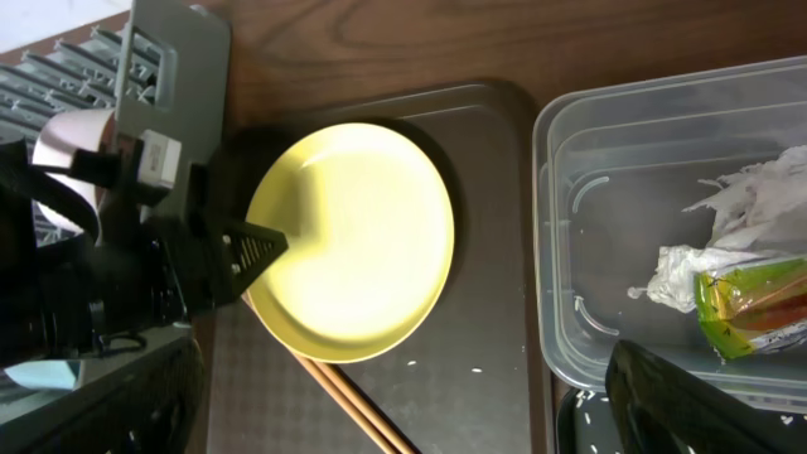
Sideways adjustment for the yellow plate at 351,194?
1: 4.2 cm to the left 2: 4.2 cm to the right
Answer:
1
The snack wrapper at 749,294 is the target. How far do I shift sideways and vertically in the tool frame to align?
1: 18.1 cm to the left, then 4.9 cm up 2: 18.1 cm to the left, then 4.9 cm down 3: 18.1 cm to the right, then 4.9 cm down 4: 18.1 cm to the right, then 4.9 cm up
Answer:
3
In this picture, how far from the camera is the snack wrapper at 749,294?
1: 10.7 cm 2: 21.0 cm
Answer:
2
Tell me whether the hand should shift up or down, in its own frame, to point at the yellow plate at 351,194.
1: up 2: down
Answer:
2
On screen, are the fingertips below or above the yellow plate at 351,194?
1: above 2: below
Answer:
2
